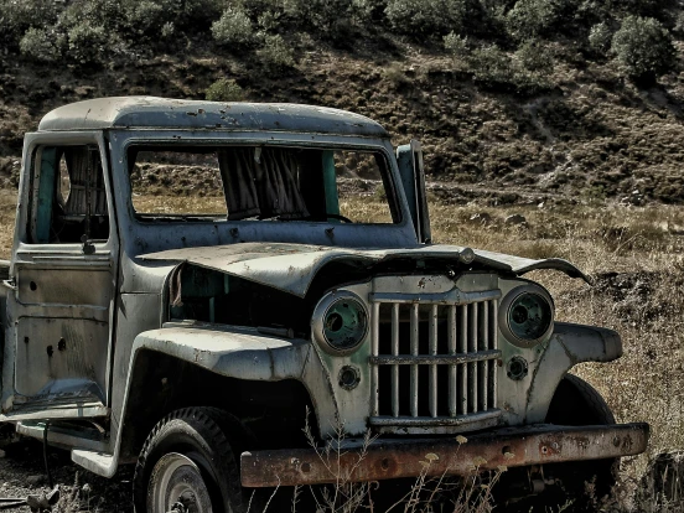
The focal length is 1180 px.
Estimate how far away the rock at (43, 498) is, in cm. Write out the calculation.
Edge pixels: (26, 504), (60, 492)
Physical size ≈ 18.0 cm
Apparent size = √((60 − 26)² + (504 − 492)²) = 36 px
Distance from the camera = focal length × physical size / apparent size = 1180 × 18.0 / 36 = 590.0 cm
